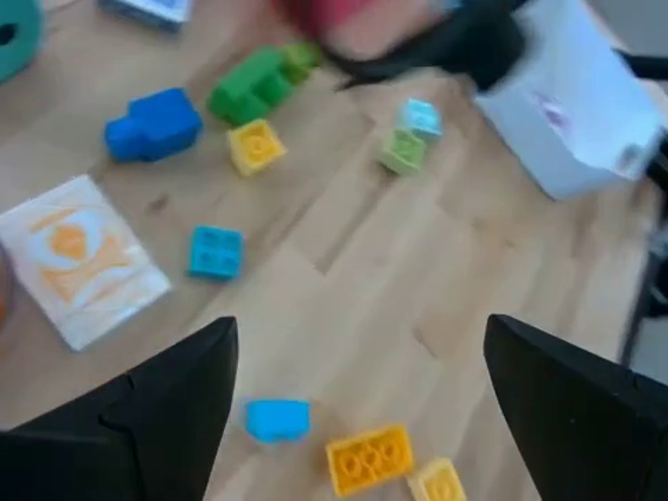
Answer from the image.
* **width (the picture card):** 6.6 centimetres
* **distance camera to the picture card:** 27.1 centimetres
